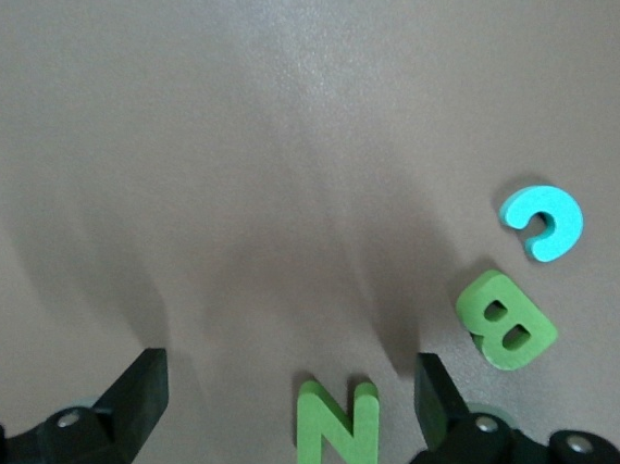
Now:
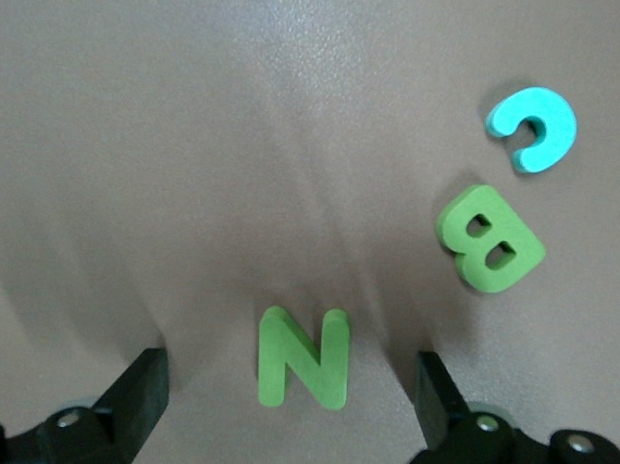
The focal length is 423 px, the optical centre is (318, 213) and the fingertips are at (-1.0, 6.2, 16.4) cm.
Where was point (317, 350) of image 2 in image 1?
[350, 422]
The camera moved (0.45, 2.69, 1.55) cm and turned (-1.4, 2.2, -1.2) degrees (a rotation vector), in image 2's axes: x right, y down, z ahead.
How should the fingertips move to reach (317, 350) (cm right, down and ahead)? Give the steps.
Same point in image 1: (350, 422)
Lens distortion: small
With the camera's turn undone = (350, 422) rotated by (1.4, -2.2, 1.2) degrees = (329, 409)
Parallax in y = 409 - 350 = 59 px
Pixels from centre = 409 - 213 = 196 px
Depth = (focal length * move down - pixels from centre * move ahead) / parallax = (423 * 2.69 - 196 * 1.55) / 59 = (1137.87 - 303.8) / 59 = 834.07 / 59 = 14.1 cm
Right of the camera = (x - centre x) * depth / focal length = (317 - 318) * 14.1 / 423 = 0.0 cm
Down from the camera = (y - centre y) * depth / focal length = (350 - 213) * 14.1 / 423 = 4.6 cm
Offset = (right, down, depth) - fingertips = (0.0, 4.6, 14.1) - (-1.0, 6.2, 16.4) = (1.0, -1.6, -2.3) cm
Between the fingers? maybe
